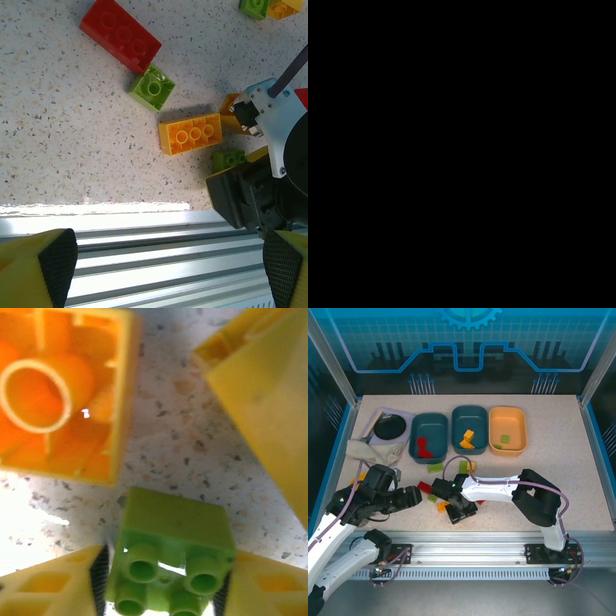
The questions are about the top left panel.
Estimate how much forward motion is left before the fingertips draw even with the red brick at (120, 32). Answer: 17.0 centimeters
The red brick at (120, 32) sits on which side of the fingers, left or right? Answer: Left
